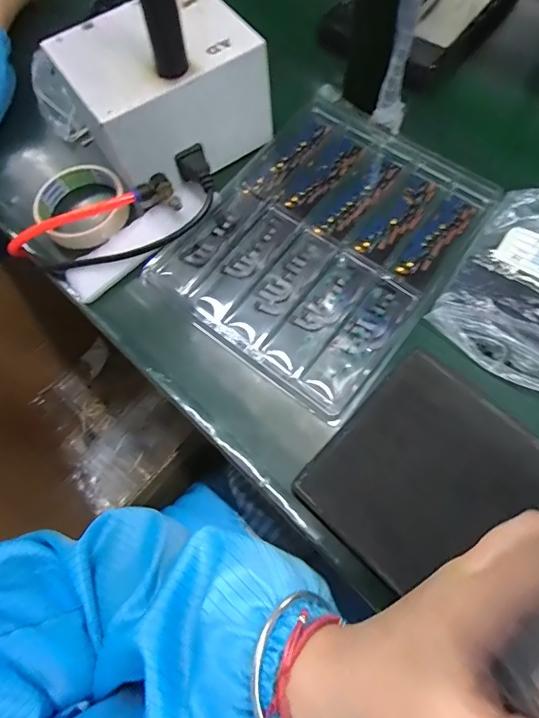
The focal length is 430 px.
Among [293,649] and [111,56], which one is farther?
[111,56]

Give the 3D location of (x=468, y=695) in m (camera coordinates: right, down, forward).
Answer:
(0.067, 0.113, 0.147)

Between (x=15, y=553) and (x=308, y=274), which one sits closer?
(x=15, y=553)

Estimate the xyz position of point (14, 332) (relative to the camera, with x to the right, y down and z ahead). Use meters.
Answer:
(-0.448, -0.048, 0.756)

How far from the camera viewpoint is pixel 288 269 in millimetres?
381

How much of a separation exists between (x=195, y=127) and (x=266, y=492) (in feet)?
1.059

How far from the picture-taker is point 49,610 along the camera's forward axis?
24.2 centimetres

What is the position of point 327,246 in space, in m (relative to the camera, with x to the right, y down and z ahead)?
(0.054, -0.105, 0.388)

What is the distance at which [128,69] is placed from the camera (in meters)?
0.425

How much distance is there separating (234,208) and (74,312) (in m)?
0.523

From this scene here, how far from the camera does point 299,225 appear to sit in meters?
0.395

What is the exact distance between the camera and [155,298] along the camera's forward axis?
0.394 m

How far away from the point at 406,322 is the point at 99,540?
28.1 centimetres

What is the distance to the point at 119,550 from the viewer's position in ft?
0.948

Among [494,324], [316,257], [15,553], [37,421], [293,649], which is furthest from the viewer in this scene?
[37,421]

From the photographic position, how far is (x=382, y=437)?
1.087 ft

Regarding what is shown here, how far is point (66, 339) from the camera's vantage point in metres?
0.846

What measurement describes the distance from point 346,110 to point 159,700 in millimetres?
517

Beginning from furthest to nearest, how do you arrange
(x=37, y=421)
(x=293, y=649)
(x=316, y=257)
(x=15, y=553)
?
(x=37, y=421)
(x=316, y=257)
(x=15, y=553)
(x=293, y=649)

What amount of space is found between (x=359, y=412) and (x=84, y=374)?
0.764 meters

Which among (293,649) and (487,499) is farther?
(487,499)

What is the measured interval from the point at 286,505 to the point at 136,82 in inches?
17.60

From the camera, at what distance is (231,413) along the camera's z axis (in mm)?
349
